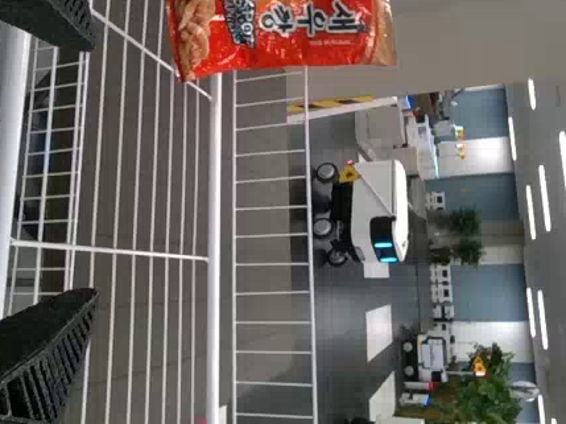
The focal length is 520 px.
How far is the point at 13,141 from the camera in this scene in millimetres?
295

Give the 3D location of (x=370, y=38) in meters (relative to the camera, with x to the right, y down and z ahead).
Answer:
(0.080, -0.160, 0.467)

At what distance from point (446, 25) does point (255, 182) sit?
38.63 inches

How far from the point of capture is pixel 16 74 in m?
0.293

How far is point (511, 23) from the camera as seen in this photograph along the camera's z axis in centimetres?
163.8

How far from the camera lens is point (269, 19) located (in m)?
0.472

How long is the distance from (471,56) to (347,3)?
5.257 feet

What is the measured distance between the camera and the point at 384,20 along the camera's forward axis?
0.469m

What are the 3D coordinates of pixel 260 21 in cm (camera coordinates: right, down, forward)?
(-2.1, -17.7, 47.2)

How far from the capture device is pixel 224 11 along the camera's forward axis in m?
0.463

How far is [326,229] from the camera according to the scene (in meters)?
3.918

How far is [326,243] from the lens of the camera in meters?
4.042

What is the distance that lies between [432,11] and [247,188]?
0.941m

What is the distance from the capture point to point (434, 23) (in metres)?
1.652

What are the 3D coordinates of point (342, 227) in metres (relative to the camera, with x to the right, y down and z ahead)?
(0.441, 0.113, 3.871)
